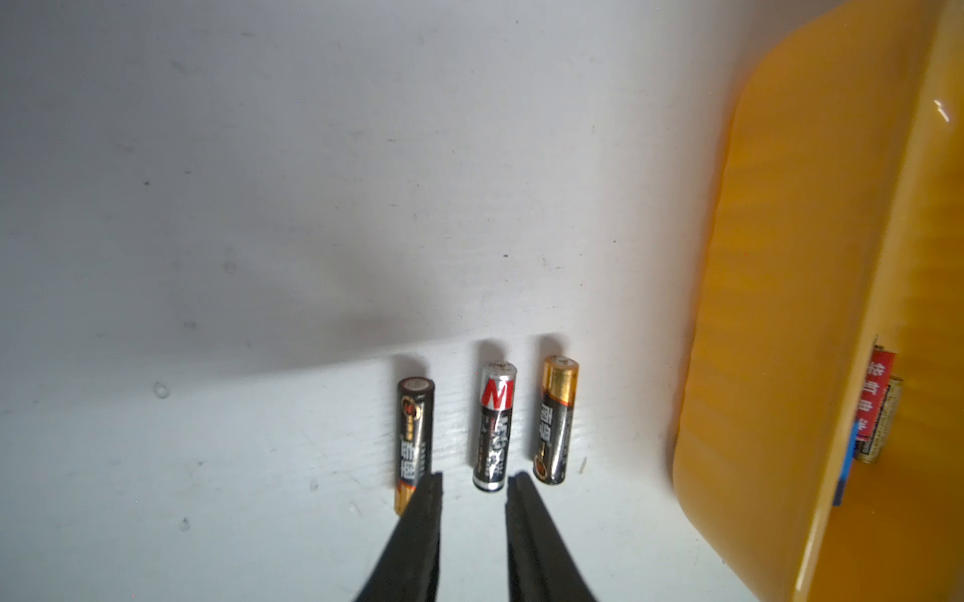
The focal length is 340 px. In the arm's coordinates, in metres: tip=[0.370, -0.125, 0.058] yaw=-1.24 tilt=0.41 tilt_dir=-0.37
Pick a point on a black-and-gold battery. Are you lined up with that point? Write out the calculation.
Black-and-gold battery: pixel (416, 390)
Where the gripper would land: (448, 410)
Offset right in the picture: about -0.014 m
Offset up in the picture: about 0.014 m
Picture right, in the arm's axes = (cos(yaw), sin(yaw)) = (cos(-1.24), sin(-1.24)) = (0.325, -0.946)
Picture up, in the arm's axes = (-sin(yaw), cos(yaw)) = (0.946, 0.325)
Move = offset right * picture right + offset up * picture up = -0.014 * (0.325, -0.946) + 0.014 * (0.946, 0.325) = (0.009, 0.018) m
Goal = tip + move = (0.370, -0.125) + (0.009, 0.018) = (0.379, -0.107) m
Length of the move = sqrt(0.009^2 + 0.018^2) = 0.02012 m
Lined up (within 0.02 m)? 0.02012 >= 0.02, so no
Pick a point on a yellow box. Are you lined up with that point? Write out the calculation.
Yellow box: pixel (835, 260)
Where the gripper would land: (448, 410)
Offset right in the picture: about 0.105 m
Offset up in the picture: about 0.058 m
Picture right, in the arm's axes = (cos(yaw), sin(yaw)) = (cos(-1.24), sin(-1.24)) = (0.325, -0.946)
Picture up, in the arm's axes = (-sin(yaw), cos(yaw)) = (0.946, 0.325)
Move = offset right * picture right + offset up * picture up = 0.105 * (0.325, -0.946) + 0.058 * (0.946, 0.325) = (0.089, -0.080) m
Goal = tip + move = (0.370, -0.125) + (0.089, -0.080) = (0.459, -0.205) m
Length of the move = sqrt(0.089^2 + (-0.080)^2) = 0.120 m
Lined up (within 0.02 m)? 0.120 >= 0.02, so no
